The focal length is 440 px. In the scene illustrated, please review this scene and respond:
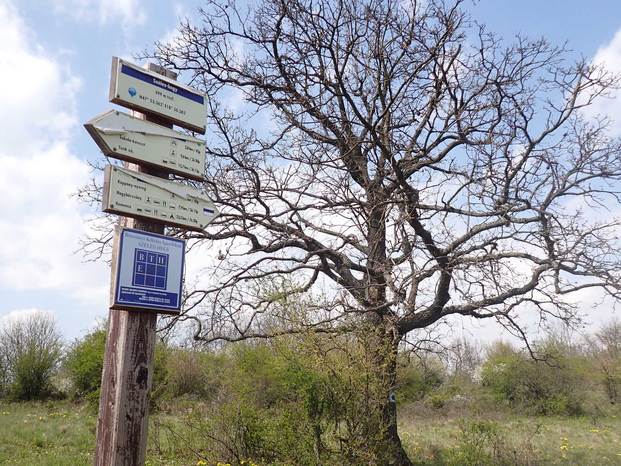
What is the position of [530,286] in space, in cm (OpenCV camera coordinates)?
(438, 107, 873)

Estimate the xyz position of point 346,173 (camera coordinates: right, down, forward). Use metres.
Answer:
(0.74, -1.23, 9.11)

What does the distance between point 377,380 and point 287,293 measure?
2.26m

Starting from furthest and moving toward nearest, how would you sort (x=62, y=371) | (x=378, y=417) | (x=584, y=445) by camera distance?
(x=62, y=371)
(x=584, y=445)
(x=378, y=417)

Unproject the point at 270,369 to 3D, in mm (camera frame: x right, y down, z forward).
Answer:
(-799, 2696, 8547)

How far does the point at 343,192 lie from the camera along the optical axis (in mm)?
8634

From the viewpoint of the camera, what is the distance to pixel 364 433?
24.9 feet

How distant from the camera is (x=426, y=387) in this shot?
63.4 ft

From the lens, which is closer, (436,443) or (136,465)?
(136,465)

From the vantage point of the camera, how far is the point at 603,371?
1912 centimetres

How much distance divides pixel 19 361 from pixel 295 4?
872 inches

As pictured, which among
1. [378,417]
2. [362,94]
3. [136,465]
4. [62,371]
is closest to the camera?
[136,465]

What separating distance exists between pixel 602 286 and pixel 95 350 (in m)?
17.4

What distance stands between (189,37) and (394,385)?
781 centimetres

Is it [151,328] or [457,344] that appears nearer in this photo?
[151,328]

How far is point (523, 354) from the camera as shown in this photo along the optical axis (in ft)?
62.6

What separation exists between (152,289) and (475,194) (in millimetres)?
6538

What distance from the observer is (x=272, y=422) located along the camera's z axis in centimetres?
822

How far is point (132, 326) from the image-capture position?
104 inches

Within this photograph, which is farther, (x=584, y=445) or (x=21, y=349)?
(x=21, y=349)

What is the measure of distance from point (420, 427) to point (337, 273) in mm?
7529

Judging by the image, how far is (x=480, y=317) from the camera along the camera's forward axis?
9213 millimetres

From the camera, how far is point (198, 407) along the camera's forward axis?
916 centimetres
